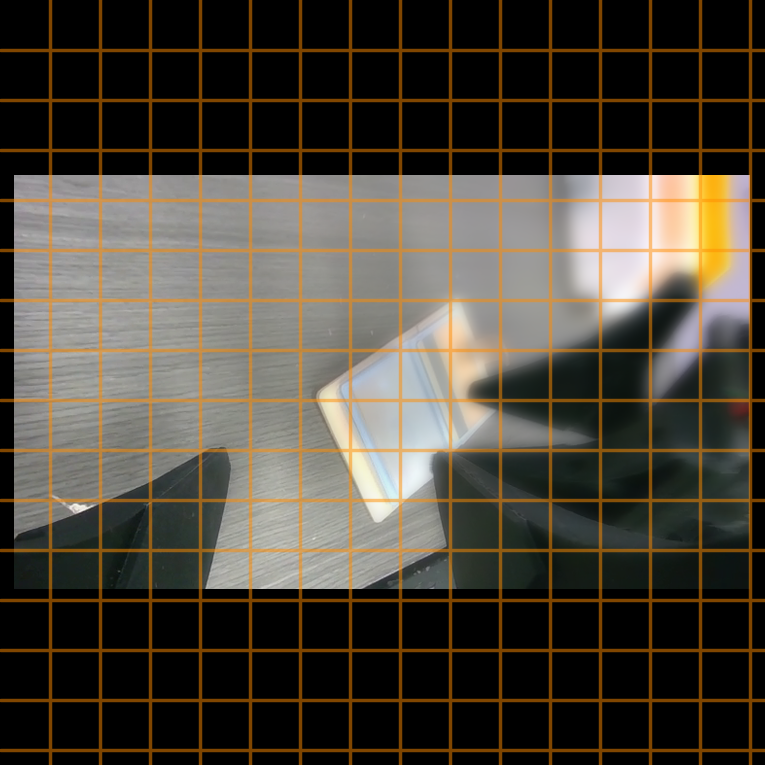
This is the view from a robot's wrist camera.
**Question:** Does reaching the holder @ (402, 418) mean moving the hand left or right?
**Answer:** right

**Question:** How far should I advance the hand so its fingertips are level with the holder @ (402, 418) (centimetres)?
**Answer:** 10.2

